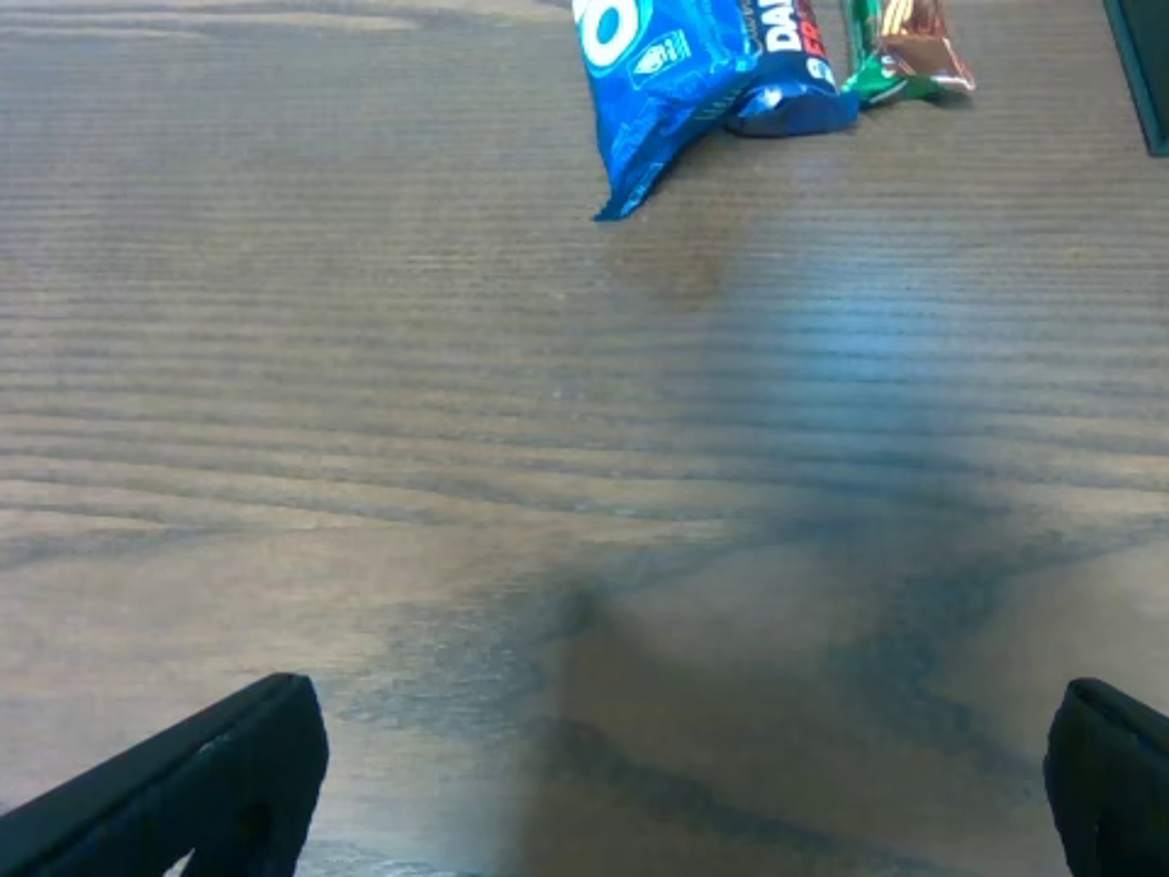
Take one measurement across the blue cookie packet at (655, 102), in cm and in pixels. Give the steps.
Physical span ~ 3.9 cm
Endpoints: (597, 109), (744, 92)
Span in pixels = sqrt((744 - 597)**2 + (109 - 92)**2) = 148 px
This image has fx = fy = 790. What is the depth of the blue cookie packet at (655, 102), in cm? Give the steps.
Depth = focal length * physical span / span in pixels = 790 * 3.9 / 148 = 20.8 cm
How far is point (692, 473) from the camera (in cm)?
19.2
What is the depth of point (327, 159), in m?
0.243
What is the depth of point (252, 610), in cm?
18.3
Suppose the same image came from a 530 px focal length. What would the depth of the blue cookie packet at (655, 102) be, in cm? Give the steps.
Depth = focal length * physical span / span in pixels = 530 * 3.9 / 148 = 14.0 cm
